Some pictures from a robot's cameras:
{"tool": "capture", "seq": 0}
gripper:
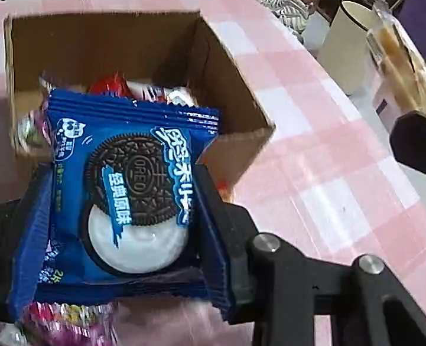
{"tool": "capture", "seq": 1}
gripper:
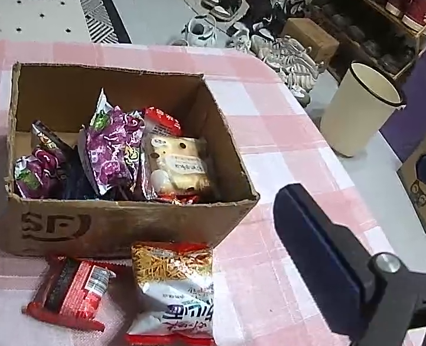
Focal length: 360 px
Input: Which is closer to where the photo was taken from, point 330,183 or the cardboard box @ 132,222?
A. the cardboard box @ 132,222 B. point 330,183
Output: A
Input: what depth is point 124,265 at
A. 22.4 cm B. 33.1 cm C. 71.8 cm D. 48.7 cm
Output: B
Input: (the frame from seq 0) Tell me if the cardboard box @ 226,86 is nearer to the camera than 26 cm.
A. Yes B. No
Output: B
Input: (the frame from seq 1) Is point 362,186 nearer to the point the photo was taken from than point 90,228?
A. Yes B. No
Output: B
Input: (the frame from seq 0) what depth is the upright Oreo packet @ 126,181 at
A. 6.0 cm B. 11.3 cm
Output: B
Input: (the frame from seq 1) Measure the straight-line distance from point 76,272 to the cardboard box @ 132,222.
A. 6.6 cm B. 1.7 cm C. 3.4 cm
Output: A
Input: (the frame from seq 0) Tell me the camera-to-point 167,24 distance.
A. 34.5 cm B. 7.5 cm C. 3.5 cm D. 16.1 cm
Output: A
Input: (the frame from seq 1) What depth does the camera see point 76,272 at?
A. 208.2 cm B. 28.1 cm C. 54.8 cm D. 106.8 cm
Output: B
